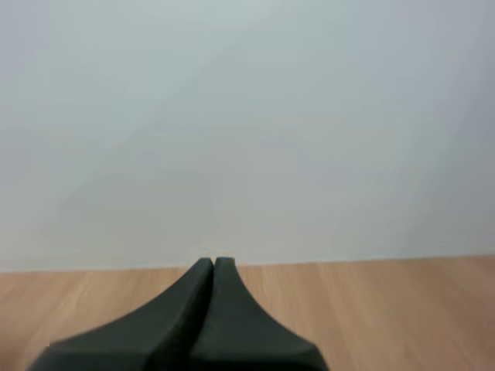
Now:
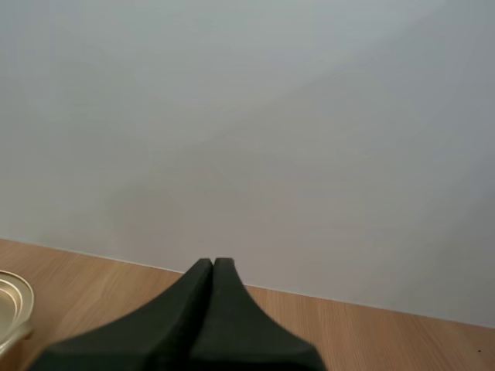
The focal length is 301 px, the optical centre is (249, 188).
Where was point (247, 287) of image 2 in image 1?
[240, 267]
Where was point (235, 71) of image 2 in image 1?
[175, 23]
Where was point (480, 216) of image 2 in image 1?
[468, 134]
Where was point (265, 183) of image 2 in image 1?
[234, 145]
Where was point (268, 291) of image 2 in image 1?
[264, 267]
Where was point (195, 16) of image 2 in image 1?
out of view
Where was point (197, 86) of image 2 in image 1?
[137, 49]
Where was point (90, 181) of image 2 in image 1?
[42, 183]
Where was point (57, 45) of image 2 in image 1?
out of view
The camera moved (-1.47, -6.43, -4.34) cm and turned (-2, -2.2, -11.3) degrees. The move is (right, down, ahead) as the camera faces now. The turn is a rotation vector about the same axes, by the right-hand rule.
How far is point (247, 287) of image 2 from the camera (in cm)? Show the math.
In image 1: (240, 267)
Lens distortion: small
With the camera's turn undone = (240, 267) rotated by (2, 2.2, 11.3) degrees = (237, 254)
Shift in y = 254 − 287 = -33 px
Pixels from centre = 254 − 188 = 66 px
Depth = (focal length × move down − pixels from centre × move ahead) ÷ shift = (301 × (-6.43) − 66 × (-4.34)) ÷ (-33) = (-1935.43 − (-286.44)) ÷ (-33) = -1648.99 ÷ (-33) = 50.0 cm
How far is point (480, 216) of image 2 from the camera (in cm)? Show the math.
In image 1: (468, 134)
Lens distortion: small
With the camera's turn undone = (468, 134) rotated by (2, 2.2, 11.3) degrees = (495, 168)
Shift in y = 168 − 216 = -48 px
Pixels from centre = 168 − 188 = -20 px
Depth = (focal length × move down − pixels from centre × move ahead) ÷ shift = (301 × (-6.43) − (-20) × (-4.34)) ÷ (-48) = (-1935.43 − 86.8) ÷ (-48) = -2022.23 ÷ (-48) = 42.1 cm
